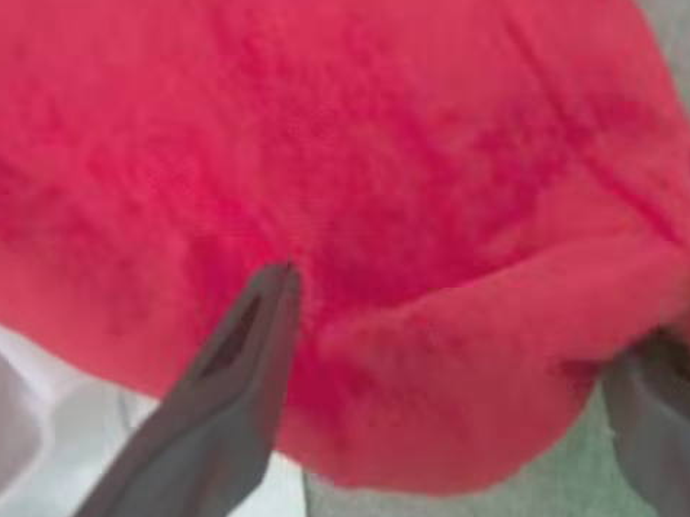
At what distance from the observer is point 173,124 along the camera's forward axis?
0.145 metres

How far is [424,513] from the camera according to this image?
0.481ft

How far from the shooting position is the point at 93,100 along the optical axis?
0.151 m

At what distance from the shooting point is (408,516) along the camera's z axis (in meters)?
0.148

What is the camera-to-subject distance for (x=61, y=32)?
5.96 inches

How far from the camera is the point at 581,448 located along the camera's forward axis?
0.134 m

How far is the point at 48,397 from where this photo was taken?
15.9 centimetres
